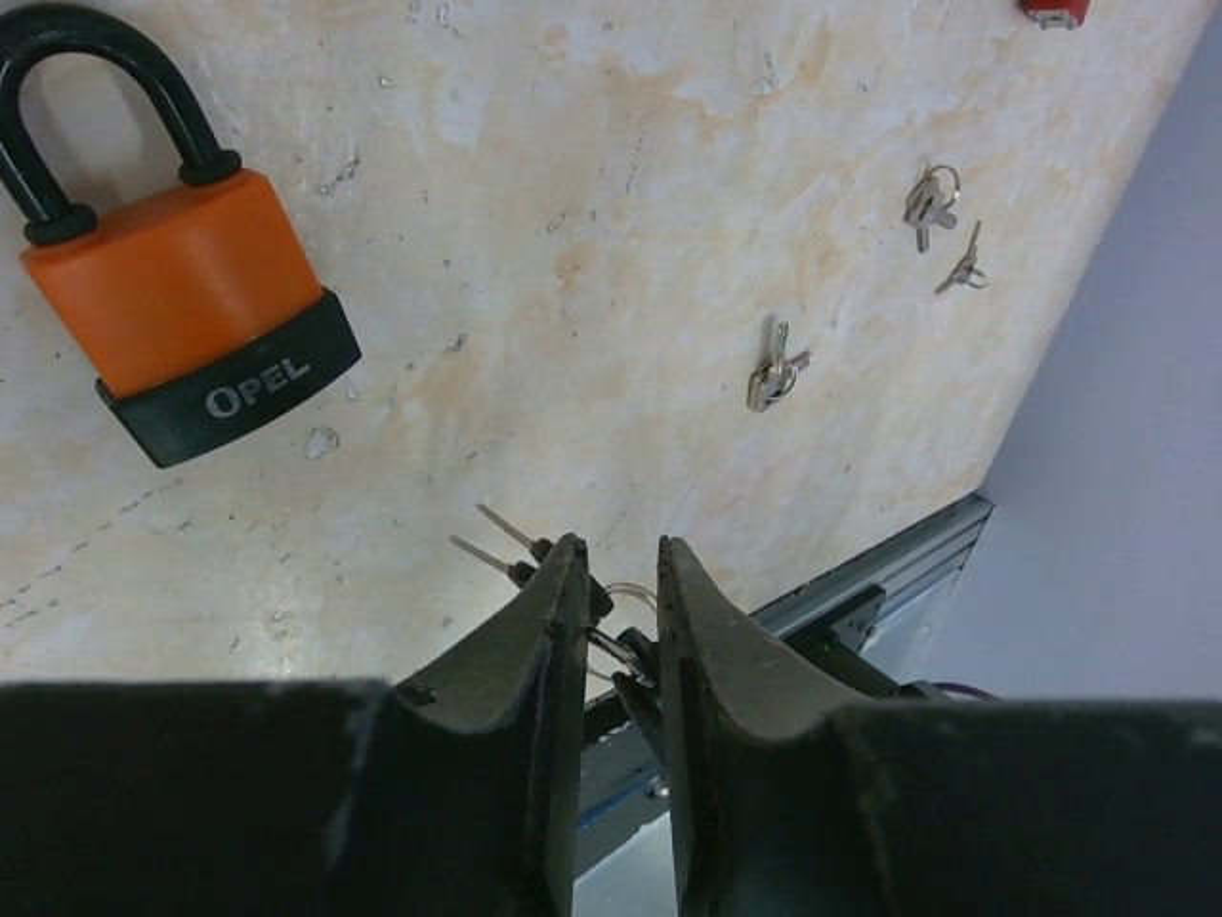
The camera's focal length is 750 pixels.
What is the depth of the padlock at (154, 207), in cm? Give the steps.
True size ≈ 3.9 cm
Endpoints: (33, 280), (240, 156)
Size in pixels = √((240 - 33)² + (280 - 156)²) = 241 px
Distance = focal length · true size / size in pixels = 750 · 3.9 / 241 = 12.1 cm
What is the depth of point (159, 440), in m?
0.14
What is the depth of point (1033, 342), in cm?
56.3
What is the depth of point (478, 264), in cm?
19.3
